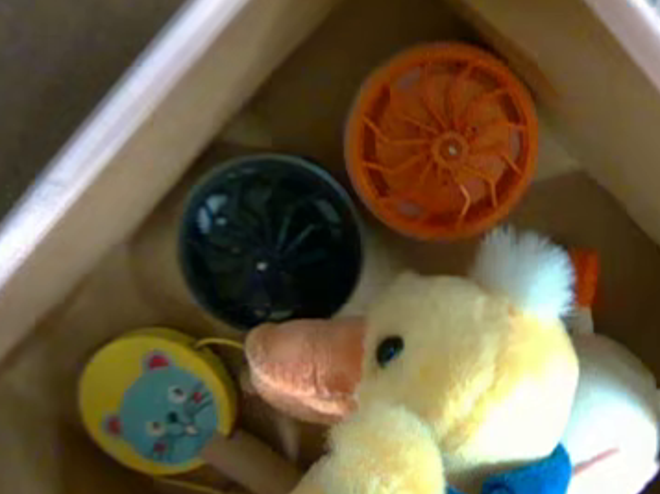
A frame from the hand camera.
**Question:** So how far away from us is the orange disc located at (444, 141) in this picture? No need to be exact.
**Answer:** Depth: 16 centimetres.

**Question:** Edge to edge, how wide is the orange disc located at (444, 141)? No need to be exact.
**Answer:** Best guess: 5 centimetres.

